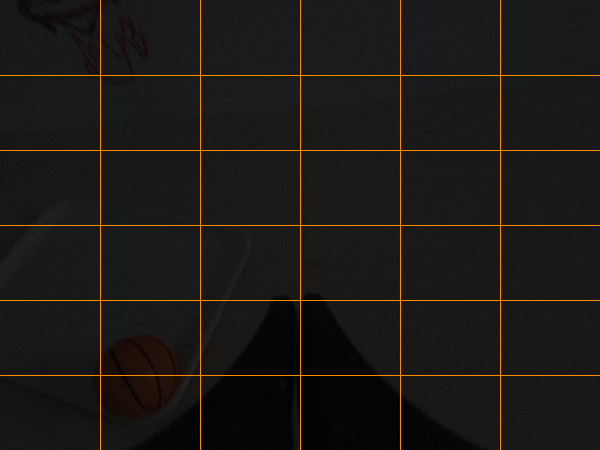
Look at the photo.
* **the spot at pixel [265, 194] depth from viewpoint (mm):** 497
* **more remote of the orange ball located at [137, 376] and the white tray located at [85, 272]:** white tray
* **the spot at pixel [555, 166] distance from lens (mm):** 447
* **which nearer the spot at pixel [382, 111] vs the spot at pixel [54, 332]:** spot at pixel [54, 332]
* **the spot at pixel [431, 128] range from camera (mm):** 517
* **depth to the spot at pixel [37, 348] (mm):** 419
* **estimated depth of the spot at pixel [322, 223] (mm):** 453
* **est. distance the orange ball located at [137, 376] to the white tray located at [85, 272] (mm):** 188
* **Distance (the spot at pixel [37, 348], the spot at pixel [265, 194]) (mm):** 256
